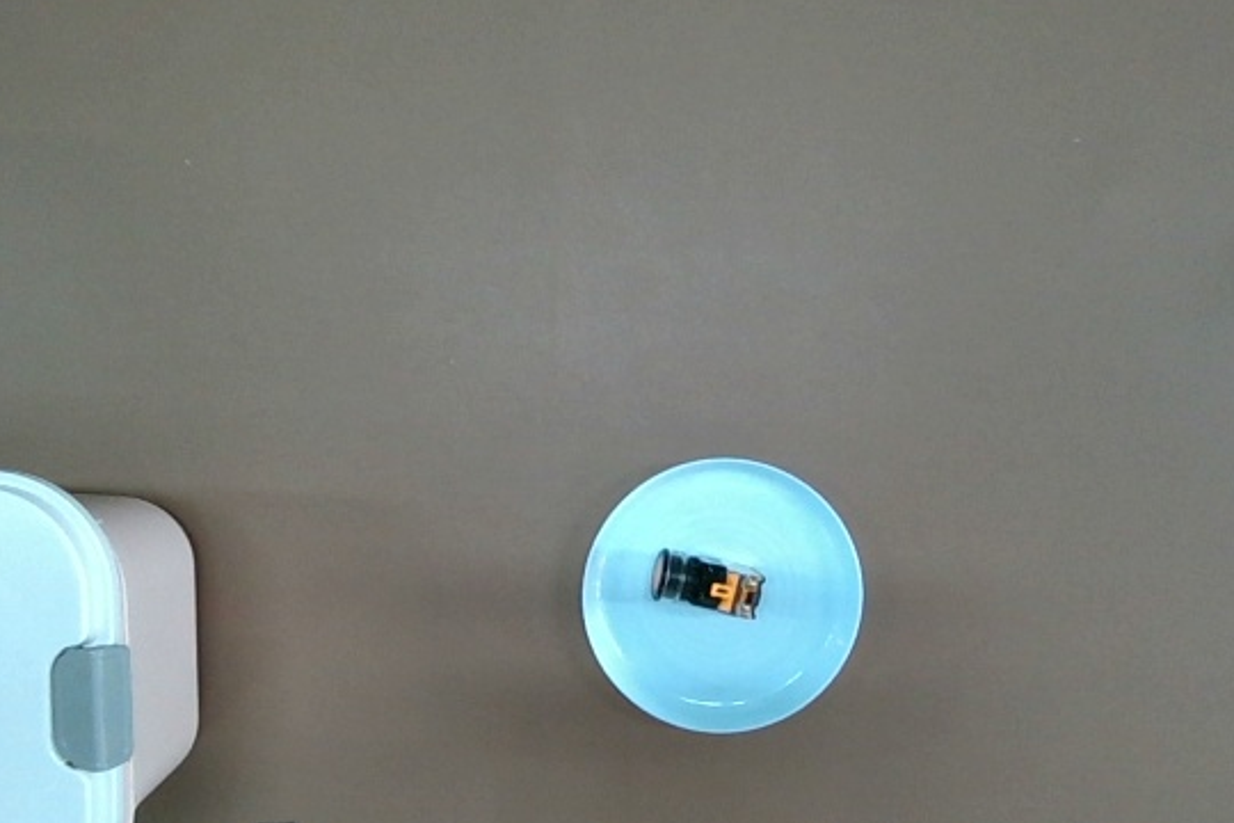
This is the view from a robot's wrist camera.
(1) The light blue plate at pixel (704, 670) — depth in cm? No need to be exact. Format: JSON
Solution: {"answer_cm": 61}
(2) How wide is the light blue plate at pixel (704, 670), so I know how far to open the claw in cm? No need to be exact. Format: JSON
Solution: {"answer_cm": 19}
